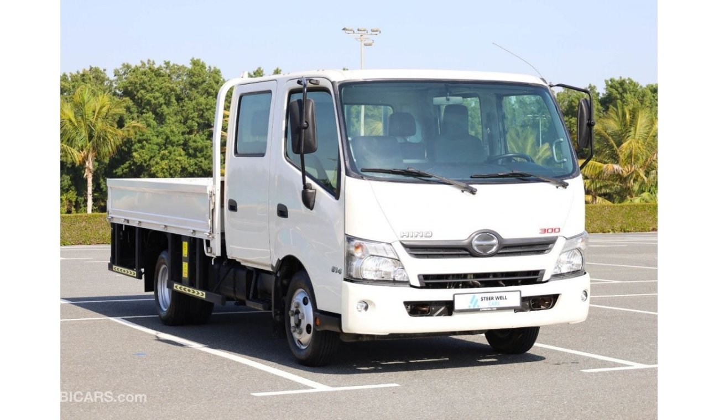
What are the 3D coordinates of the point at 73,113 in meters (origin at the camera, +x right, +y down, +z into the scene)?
(-13.57, -4.60, 48.22)

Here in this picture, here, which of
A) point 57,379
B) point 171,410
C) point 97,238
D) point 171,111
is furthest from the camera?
point 171,111

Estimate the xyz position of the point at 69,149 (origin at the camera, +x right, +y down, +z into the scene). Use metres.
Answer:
(-13.75, -2.88, 48.31)

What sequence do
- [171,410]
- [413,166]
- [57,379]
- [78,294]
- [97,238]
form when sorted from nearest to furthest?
1. [57,379]
2. [171,410]
3. [413,166]
4. [78,294]
5. [97,238]

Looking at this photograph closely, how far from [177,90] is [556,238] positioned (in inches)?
2441

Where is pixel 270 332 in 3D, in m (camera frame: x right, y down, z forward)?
(-0.97, 1.35, 11.15)

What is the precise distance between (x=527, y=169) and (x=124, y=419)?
3871 millimetres

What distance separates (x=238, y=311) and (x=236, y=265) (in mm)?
3091

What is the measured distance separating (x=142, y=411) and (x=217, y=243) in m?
3.45

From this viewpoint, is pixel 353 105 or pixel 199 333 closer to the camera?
pixel 353 105

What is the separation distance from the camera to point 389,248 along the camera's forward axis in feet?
25.9

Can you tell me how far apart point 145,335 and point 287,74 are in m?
3.50

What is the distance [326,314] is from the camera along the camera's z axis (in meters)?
8.23

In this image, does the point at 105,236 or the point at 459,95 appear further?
the point at 105,236

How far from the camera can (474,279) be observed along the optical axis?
26.6ft

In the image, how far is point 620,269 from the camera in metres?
20.0

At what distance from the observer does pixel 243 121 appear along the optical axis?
9906 mm

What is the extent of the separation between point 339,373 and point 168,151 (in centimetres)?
5618

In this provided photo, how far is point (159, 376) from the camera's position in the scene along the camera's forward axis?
8281 millimetres

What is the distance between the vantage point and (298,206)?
28.2ft

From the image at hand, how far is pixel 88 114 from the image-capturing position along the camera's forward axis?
48.8 meters

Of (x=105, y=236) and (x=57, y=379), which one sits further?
(x=105, y=236)

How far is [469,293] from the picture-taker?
803 cm
